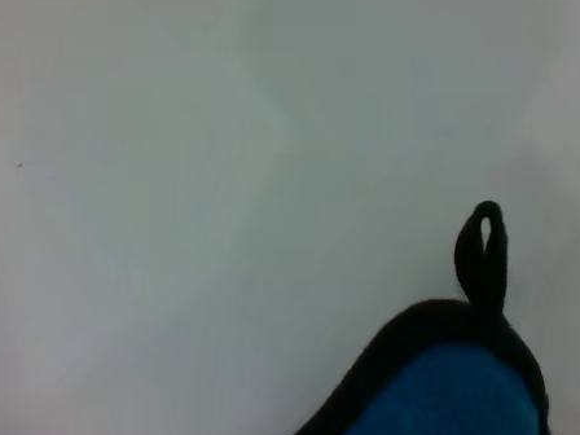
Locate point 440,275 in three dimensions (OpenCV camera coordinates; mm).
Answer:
(44, 17, 227)

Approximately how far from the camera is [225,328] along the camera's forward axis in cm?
22.4

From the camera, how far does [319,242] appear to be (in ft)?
0.760

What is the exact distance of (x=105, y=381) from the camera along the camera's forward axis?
219 millimetres

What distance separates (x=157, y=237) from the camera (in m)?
0.230

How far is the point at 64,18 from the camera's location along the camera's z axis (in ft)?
0.812

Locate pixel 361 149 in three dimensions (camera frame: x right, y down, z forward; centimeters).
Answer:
(2.2, -2.1, 23.7)

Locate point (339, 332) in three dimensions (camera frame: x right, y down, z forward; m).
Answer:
(0.014, 0.033, 0.225)

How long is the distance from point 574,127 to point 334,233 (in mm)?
81

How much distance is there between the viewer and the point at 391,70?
24.5cm

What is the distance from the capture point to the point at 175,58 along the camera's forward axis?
0.244 meters

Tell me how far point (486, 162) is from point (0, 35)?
155mm

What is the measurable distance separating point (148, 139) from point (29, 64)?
0.045m

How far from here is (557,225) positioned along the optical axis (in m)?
0.234

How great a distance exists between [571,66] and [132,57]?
0.137 metres

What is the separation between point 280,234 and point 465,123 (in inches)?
2.60

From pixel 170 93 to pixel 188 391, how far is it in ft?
0.295

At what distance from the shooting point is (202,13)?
24.9 cm
